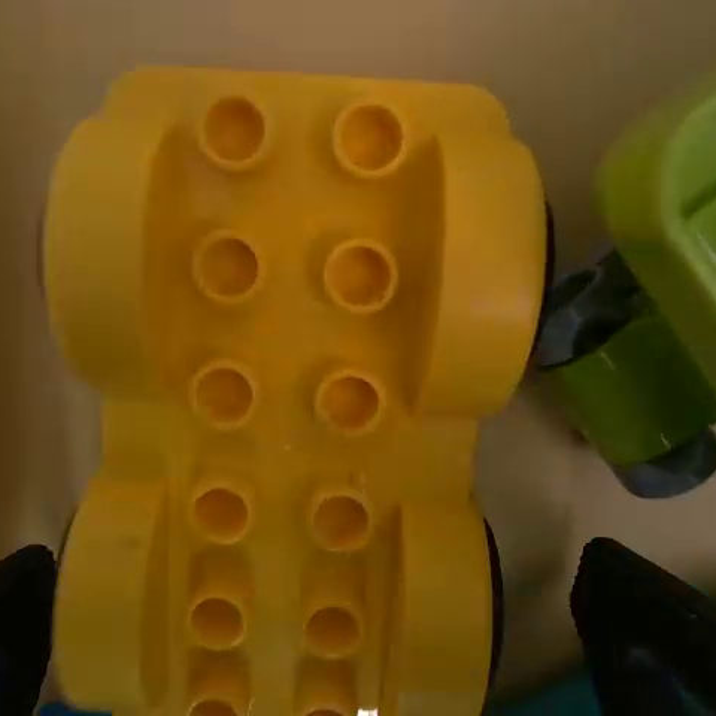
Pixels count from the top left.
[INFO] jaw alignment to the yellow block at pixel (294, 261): Left by 0.3 cm / up by 5.4 cm
